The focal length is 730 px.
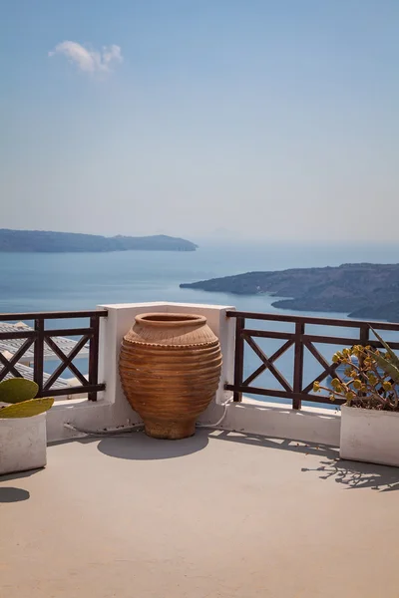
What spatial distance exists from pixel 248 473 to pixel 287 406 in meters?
1.10

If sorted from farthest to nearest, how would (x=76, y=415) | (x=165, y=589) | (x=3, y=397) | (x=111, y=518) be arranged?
(x=76, y=415)
(x=3, y=397)
(x=111, y=518)
(x=165, y=589)

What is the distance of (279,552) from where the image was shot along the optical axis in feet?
10.8

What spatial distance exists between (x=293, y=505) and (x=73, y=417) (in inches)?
76.0

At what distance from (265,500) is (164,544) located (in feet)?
2.70

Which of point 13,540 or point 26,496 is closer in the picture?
point 13,540

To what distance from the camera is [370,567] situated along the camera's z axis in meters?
3.16

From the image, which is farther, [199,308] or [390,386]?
[199,308]

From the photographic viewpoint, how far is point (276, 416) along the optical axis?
210 inches

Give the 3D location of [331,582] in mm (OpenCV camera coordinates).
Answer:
(543, 1165, 2998)

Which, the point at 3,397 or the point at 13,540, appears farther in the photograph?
the point at 3,397

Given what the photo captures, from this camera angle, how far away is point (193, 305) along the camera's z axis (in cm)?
564

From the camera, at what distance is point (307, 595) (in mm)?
2879

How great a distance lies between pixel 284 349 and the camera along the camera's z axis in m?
5.25

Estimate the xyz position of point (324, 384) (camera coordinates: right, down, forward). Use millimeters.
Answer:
(929, 633, 5418)

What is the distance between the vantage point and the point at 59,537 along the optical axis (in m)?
3.39

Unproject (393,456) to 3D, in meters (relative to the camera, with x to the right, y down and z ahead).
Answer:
(1.23, 1.00, 4.62)

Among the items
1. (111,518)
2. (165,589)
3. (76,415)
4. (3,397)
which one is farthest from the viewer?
(76,415)

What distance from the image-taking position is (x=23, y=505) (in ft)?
12.5

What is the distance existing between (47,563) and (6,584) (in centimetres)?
24

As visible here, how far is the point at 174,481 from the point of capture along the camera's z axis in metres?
4.26

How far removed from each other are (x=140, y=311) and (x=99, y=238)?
1202 cm

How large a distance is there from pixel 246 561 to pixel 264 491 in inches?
38.1
